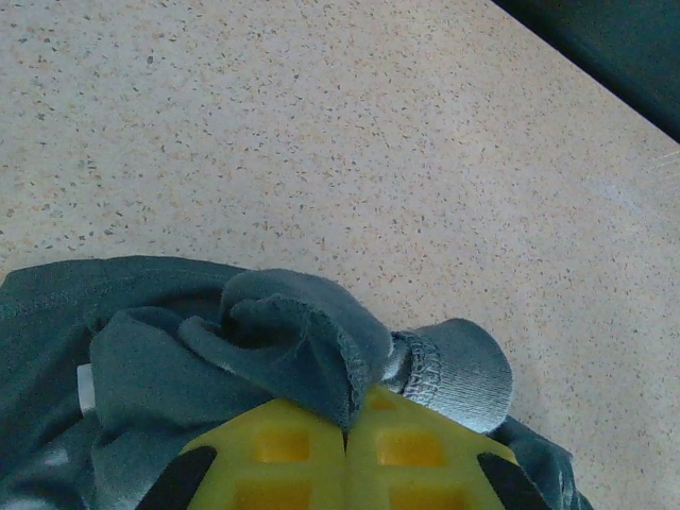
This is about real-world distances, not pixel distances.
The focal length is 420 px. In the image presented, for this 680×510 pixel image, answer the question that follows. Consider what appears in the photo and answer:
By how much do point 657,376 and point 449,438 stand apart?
46.9cm

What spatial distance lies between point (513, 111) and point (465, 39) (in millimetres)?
81

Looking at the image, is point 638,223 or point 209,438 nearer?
point 209,438

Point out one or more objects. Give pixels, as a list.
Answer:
- t-shirt (308, 351)

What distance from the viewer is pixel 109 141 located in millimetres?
226

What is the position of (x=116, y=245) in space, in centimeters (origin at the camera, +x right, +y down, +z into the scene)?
(-11.8, -0.4, 21.7)

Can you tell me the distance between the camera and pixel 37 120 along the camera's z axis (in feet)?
0.70

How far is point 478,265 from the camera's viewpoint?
13.12 inches

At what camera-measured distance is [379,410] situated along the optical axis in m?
0.08

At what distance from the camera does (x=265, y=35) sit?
28.7 cm

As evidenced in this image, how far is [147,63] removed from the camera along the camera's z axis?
0.803 feet

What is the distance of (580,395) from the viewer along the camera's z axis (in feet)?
1.17

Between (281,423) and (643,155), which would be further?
(643,155)

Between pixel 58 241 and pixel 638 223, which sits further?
pixel 638 223

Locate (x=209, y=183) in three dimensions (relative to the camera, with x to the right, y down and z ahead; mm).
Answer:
(-78, -43, 247)

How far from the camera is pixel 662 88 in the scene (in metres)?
0.50

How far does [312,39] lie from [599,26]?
34.4 cm

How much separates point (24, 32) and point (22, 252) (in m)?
0.12
